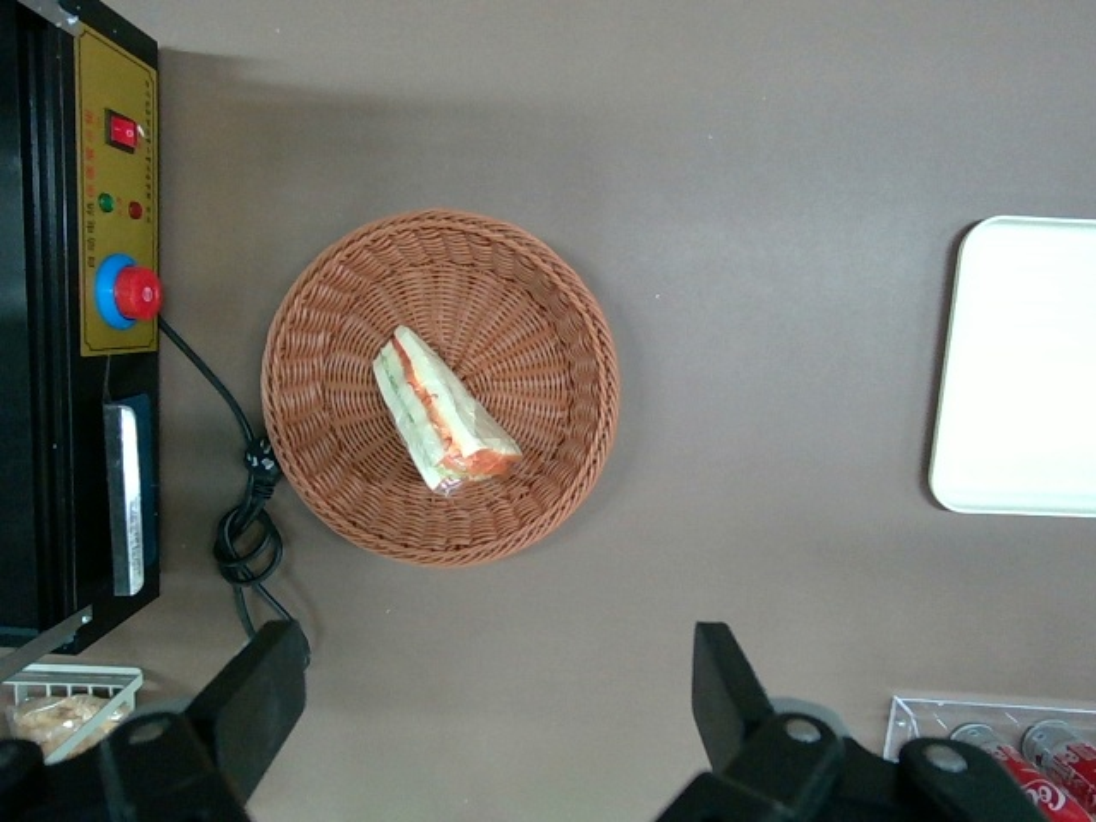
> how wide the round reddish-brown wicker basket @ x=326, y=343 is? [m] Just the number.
0.292
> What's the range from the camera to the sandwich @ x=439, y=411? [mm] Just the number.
498
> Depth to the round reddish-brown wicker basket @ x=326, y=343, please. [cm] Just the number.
57.3
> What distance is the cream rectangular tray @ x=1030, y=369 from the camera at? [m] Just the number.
0.595
